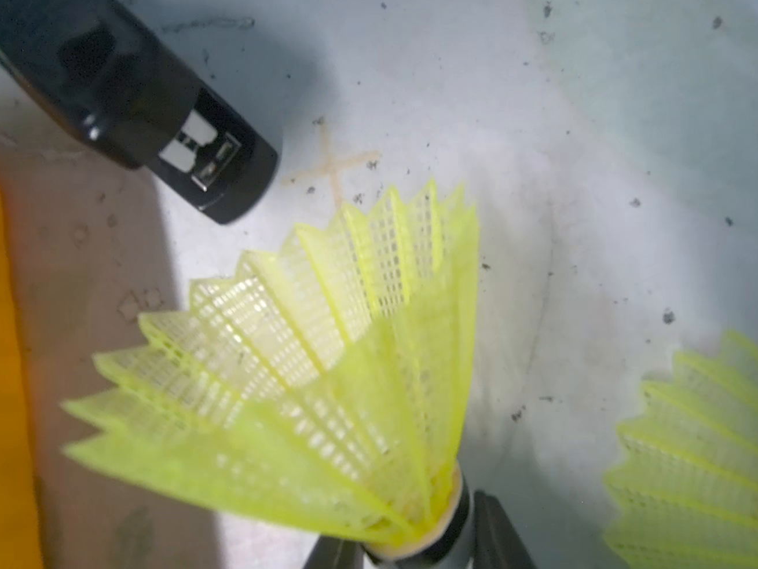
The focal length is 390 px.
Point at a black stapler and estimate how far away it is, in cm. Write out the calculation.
Position in the image: (112, 73)
Edges: (57, 124), (147, 27)
Apparent span = sqrt((147 - 57)**2 + (124 - 27)**2) = 132 px
Actual span ~ 2.9 cm
Depth = focal length * actual span / apparent span = 390 * 2.9 / 132 = 8.6 cm
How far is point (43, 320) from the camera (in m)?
0.128
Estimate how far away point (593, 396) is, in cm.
10.6
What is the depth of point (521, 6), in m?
0.122
